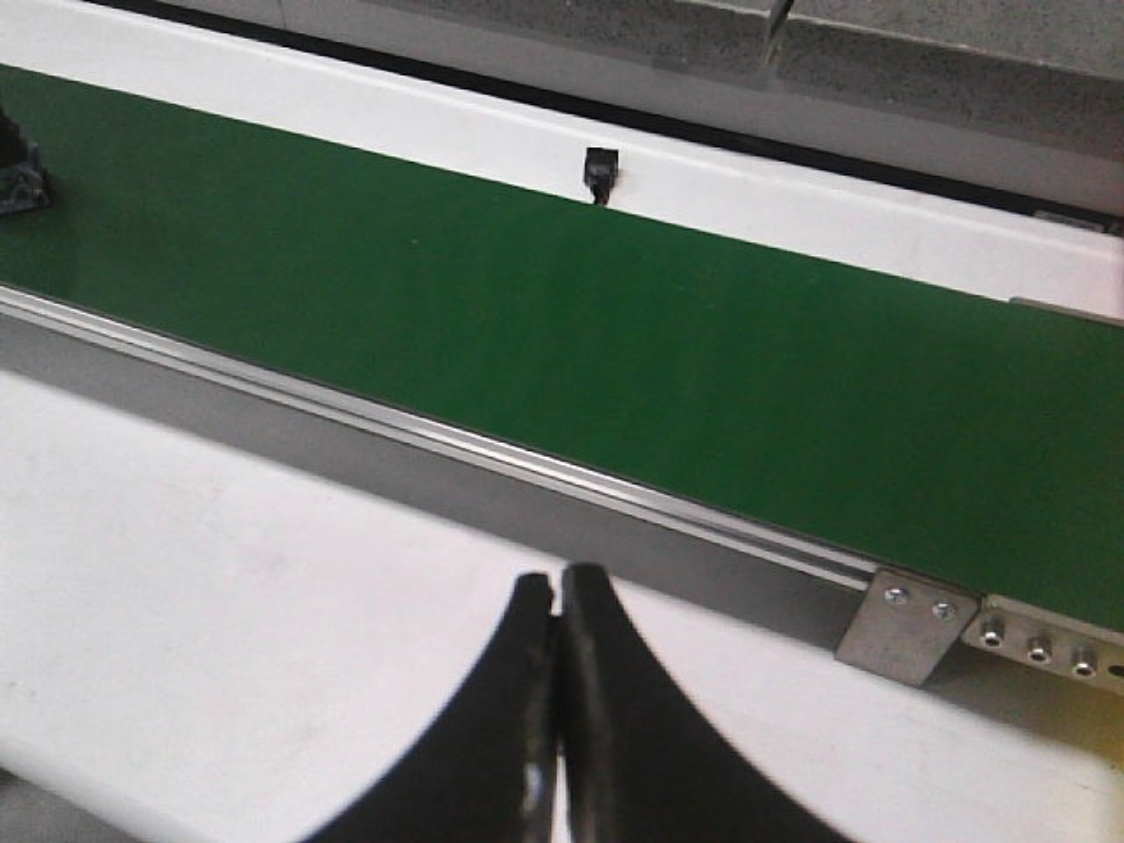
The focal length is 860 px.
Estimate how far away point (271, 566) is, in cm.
37.3
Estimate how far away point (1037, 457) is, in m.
0.322
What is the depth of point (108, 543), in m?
0.381
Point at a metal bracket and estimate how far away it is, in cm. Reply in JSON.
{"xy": [910, 615], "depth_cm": 30.2}
